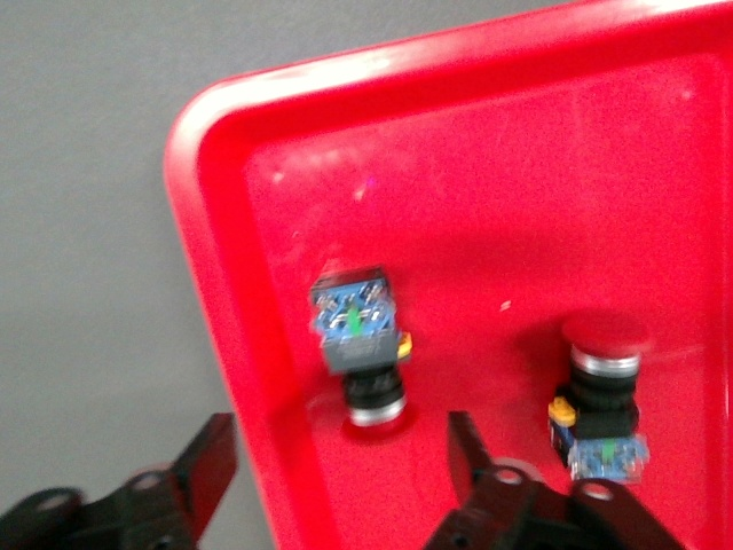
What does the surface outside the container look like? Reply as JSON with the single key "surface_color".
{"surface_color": "gray"}

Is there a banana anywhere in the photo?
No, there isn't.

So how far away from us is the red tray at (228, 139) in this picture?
Looking through the camera, the red tray at (228, 139) is about 18.7 centimeters away.

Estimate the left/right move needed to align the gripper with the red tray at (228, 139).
With respect to the gripper tips, the lateral displacement of the red tray at (228, 139) is 4.9 centimeters to the left.

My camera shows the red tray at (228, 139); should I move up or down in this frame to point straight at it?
Pointing the TCP at the red tray at (228, 139) means moving it in the image up.

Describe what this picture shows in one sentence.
Two push-button switches with red caps and blue contact blocks lie in a red plastic tray on a gray surface, with black gripper fingers visible at the bottom edge.

